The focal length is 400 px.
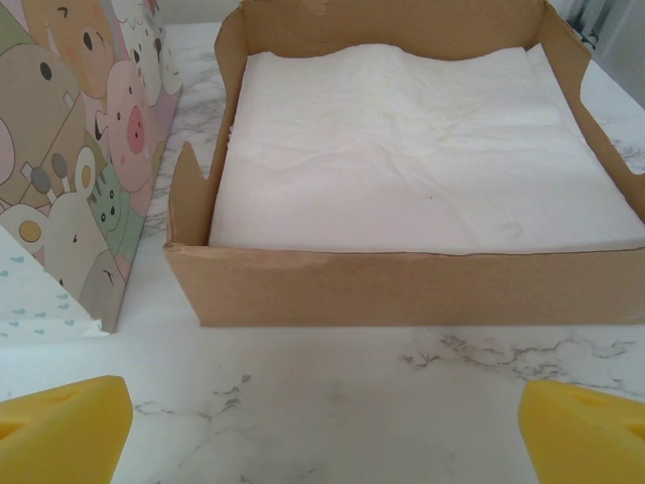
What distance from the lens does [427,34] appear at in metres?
0.27

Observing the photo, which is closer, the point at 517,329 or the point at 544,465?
the point at 544,465

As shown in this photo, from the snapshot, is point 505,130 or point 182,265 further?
point 505,130

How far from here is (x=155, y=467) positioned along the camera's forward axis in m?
0.14

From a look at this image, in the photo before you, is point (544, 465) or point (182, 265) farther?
point (182, 265)

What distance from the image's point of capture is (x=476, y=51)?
27.9 cm

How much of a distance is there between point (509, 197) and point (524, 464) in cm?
11.8

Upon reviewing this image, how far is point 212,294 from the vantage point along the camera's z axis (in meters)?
0.15

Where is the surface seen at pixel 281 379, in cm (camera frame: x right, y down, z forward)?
(-1.6, 5.4, 15.9)

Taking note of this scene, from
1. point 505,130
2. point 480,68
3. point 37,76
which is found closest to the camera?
point 37,76

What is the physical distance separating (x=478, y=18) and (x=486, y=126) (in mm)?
92

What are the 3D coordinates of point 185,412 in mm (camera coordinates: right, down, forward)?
(-52, 64, 151)

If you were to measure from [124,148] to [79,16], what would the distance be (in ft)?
0.18

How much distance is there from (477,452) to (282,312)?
88mm

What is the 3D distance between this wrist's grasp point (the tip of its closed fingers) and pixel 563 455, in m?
0.05

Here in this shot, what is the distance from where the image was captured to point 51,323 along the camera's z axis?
0.16 metres

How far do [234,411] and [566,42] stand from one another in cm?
27.9

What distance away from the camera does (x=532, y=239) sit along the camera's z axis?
0.18 m

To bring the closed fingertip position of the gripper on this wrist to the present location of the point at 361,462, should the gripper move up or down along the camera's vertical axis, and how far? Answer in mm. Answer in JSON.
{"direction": "down", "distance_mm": 41}

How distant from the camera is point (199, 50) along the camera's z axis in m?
0.34

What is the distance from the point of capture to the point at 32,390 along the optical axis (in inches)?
6.17

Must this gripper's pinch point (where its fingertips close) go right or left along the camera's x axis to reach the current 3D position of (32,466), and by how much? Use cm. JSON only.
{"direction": "left", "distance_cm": 4.9}

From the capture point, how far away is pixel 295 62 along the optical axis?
27.5cm

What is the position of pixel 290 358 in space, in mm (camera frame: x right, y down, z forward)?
(-13, 47, 164)

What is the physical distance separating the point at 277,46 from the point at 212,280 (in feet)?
0.66

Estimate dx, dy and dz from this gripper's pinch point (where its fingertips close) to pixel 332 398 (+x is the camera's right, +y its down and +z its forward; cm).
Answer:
(0.3, 2.3, 6.0)

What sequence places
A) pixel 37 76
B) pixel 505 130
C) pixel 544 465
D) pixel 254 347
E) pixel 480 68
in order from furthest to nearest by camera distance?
pixel 480 68 → pixel 505 130 → pixel 254 347 → pixel 37 76 → pixel 544 465
